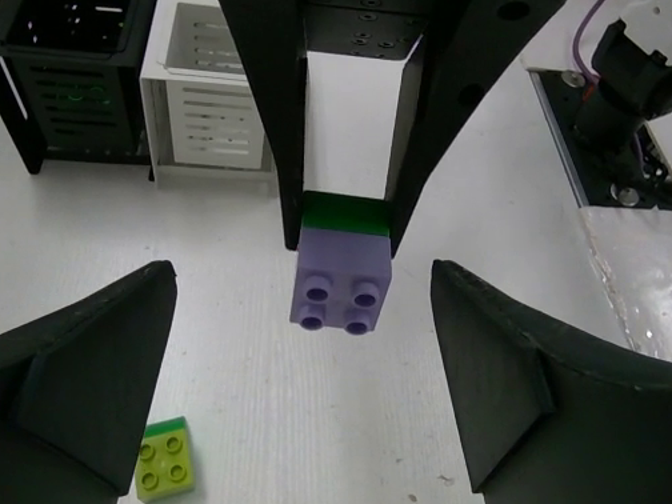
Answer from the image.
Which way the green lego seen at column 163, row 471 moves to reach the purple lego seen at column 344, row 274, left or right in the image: right.
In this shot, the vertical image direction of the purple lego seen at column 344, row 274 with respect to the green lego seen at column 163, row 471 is up.
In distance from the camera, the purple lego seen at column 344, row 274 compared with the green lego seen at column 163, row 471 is closer.
